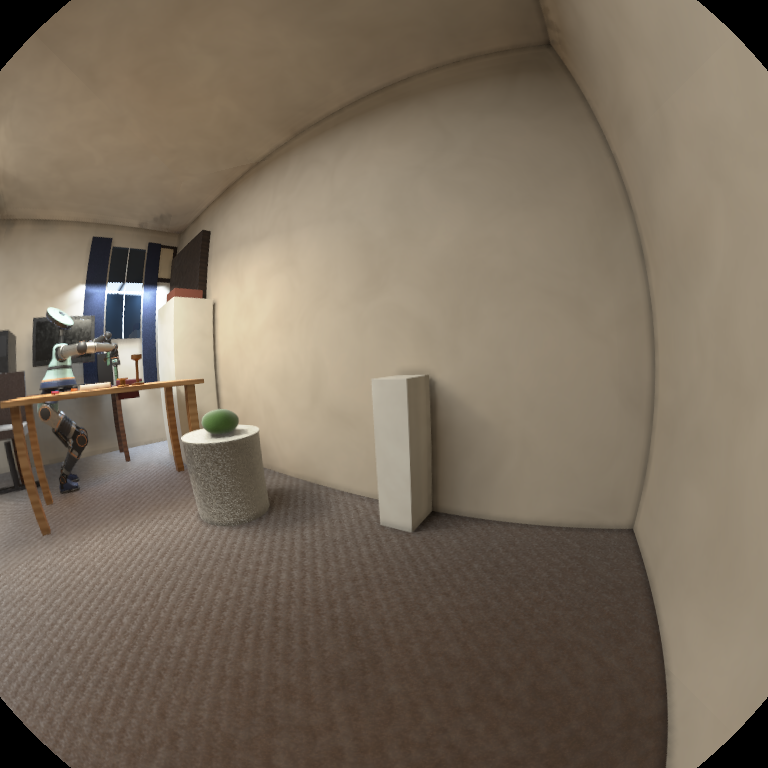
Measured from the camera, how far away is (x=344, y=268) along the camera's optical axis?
5.175 ft

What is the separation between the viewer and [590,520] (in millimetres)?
1010

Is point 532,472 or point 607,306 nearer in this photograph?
point 607,306

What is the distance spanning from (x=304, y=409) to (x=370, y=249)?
1041 millimetres

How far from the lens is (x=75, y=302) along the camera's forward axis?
1889 mm

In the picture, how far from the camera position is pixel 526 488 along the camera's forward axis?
3.840ft

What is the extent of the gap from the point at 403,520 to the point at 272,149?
2.853 m

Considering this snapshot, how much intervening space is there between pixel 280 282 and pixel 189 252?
171.6 centimetres

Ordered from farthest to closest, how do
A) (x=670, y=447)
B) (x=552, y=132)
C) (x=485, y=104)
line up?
(x=485, y=104) → (x=552, y=132) → (x=670, y=447)

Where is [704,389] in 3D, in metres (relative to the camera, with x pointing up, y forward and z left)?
(-0.014, 0.457, -0.841)

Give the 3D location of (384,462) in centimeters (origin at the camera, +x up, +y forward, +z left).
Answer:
(-34.3, 127.6, -0.2)

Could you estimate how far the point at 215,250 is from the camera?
93.69 inches

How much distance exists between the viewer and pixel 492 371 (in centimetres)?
121.9

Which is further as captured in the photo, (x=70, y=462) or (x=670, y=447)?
(x=70, y=462)

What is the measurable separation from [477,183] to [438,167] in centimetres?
24.0

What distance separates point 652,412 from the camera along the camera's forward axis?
2.808 ft

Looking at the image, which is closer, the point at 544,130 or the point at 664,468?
the point at 664,468

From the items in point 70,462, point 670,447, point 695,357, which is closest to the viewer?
point 695,357

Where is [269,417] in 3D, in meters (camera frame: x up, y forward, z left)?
(-0.243, 2.051, 0.831)

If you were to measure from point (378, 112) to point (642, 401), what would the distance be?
214.2 centimetres

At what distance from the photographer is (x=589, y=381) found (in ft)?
3.286

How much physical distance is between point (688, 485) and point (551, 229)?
1.081m

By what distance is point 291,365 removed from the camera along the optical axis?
1.868 meters
